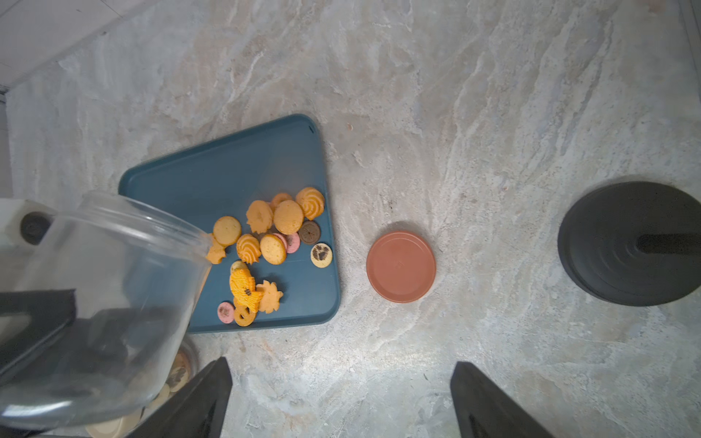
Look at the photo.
To drag the blue tray at pixel (x=205, y=183) away from the centre of the photo, which way should it be pulled, right or left? left
Which half of the photo could you skip when looking for the part of the blue tray at pixel (x=205, y=183), left or right? right
